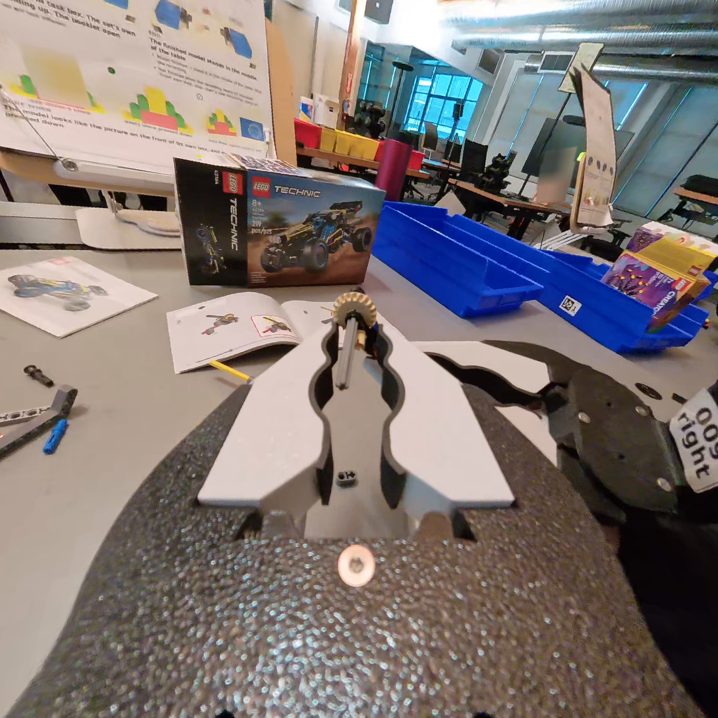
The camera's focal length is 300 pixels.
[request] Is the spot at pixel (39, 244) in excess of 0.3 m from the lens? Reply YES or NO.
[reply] YES.
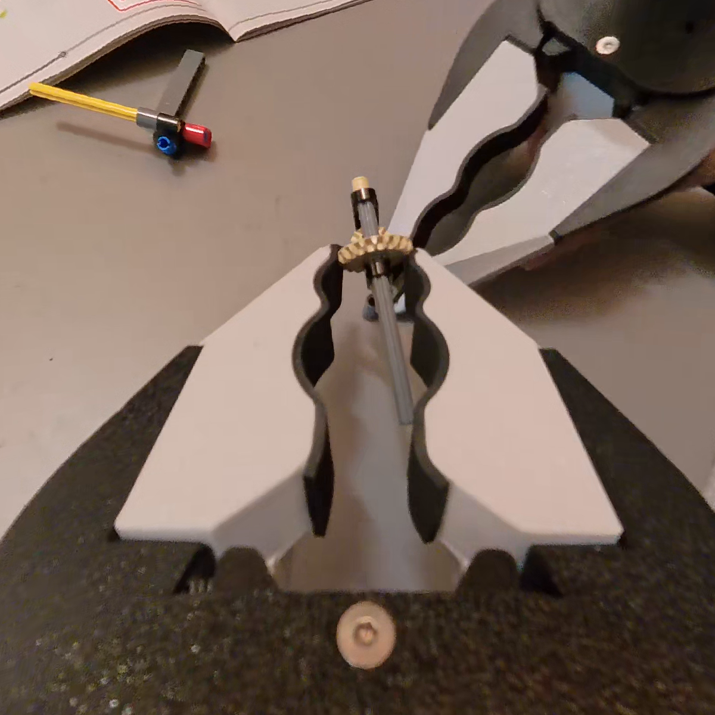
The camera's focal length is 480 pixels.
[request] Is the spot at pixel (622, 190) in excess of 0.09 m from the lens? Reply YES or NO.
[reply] YES.
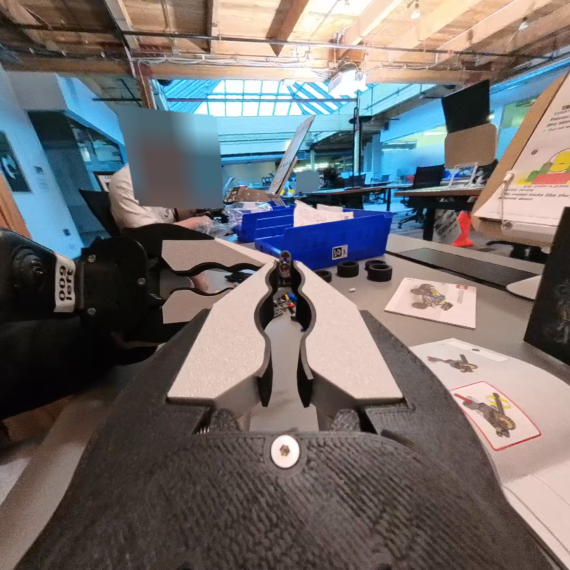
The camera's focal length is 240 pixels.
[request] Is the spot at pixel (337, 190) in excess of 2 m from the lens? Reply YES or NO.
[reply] YES.
